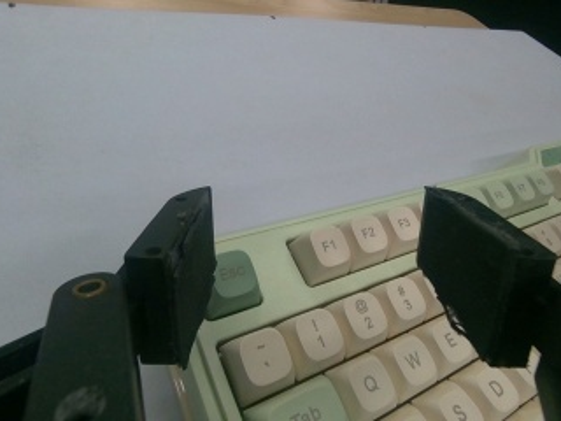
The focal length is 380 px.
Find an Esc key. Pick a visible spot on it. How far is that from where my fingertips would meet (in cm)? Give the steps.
Where the fingertips would meet: pixel (312, 217), depth: about 11.2 cm
Esc key: pixel (234, 279), depth: about 11.8 cm
Forward = object depth - fingertip depth = 11.8 - 11.2 = 0.6 cm
Right of the fingertips: about -2.4 cm
Down from the fingertips: about 1.9 cm
Straight-line distance = sqrt(forward^2 + right^2 + down^2) = sqrt(0.6^2 + (-2.4)^2 + 1.9^2) = 3.1 cm
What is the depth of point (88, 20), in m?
0.265
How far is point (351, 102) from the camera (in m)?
0.283
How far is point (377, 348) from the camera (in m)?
0.125
